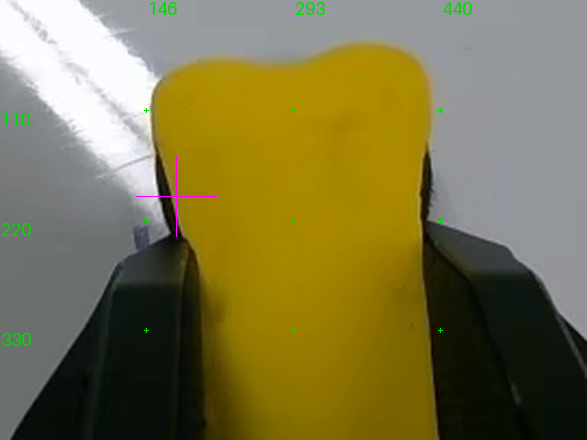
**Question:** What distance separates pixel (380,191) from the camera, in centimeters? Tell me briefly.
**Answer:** Roughly 9.9 centimeters.

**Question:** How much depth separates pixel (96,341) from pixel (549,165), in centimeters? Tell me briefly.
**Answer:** Estimated 5.1 centimeters.

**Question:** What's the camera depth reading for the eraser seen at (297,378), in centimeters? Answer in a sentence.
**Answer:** The camera is 9.1 centimeters from the eraser seen at (297,378).

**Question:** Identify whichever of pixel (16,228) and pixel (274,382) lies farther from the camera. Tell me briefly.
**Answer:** Probably pixel (16,228).

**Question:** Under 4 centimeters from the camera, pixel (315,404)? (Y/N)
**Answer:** N

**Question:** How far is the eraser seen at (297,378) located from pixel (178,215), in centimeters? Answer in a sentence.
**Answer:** I'd say 2.3 centimeters.

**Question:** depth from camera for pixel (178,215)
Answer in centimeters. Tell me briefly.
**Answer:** Estimated at 9.8 centimeters.

